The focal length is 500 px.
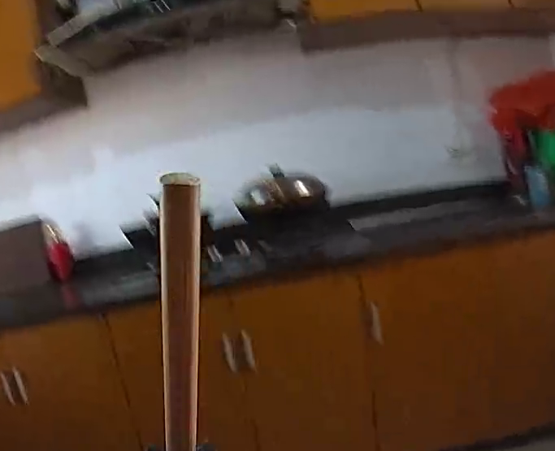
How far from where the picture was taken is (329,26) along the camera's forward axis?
1.622 m

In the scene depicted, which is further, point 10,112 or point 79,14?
point 79,14

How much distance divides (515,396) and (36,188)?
200.1cm

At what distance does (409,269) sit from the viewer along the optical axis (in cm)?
141.4

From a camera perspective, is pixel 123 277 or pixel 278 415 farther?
pixel 123 277

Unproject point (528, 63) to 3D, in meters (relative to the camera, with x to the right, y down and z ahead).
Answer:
(1.119, -0.755, 1.943)

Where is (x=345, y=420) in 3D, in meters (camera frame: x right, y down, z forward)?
(0.225, 0.586, 1.456)

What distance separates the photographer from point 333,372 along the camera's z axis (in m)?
1.439

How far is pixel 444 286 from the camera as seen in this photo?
141.9 centimetres

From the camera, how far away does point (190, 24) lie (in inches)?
65.89

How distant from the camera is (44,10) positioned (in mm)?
1638

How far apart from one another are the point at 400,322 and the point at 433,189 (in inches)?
28.84

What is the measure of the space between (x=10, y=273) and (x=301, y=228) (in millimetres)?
1223

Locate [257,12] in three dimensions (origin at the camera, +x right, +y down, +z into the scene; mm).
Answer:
(-42, -778, 1713)

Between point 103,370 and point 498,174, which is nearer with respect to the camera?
point 103,370

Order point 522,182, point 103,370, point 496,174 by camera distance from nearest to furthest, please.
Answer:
point 103,370 < point 522,182 < point 496,174

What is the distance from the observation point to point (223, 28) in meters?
1.811

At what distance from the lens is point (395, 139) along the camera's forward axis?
195.7 centimetres

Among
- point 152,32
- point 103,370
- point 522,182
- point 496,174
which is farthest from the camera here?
point 496,174

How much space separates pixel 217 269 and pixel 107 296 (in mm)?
351

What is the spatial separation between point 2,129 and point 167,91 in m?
0.691

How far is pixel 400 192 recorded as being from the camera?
6.448 feet

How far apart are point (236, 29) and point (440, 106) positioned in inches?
33.51
